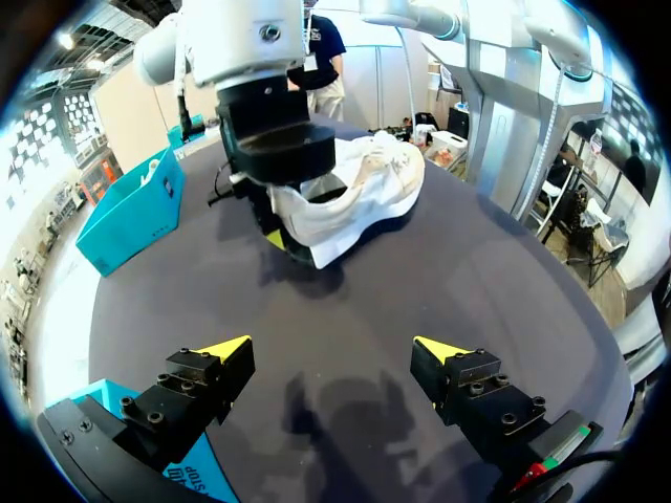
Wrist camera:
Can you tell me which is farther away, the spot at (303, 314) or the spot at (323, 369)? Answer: the spot at (303, 314)
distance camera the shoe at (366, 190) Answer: about 10.1 inches
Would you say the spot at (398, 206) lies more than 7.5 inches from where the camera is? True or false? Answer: true
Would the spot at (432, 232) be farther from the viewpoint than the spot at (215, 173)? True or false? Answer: false
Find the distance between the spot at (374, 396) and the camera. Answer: about 7.9 inches
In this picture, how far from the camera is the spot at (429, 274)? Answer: about 11.6 inches
